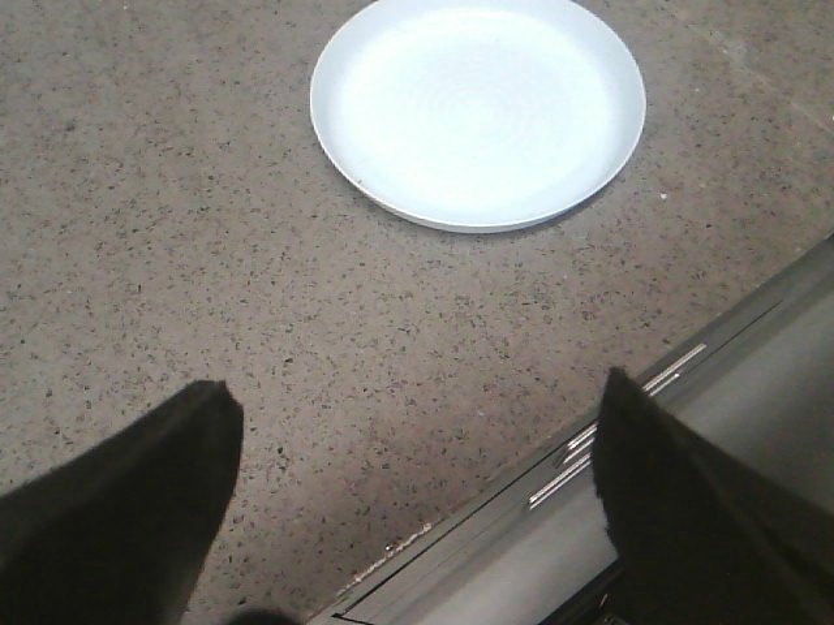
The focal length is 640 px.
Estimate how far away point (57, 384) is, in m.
0.30
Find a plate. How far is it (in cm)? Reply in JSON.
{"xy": [476, 116], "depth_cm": 36.5}
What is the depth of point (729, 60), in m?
0.39
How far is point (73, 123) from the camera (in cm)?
37.4
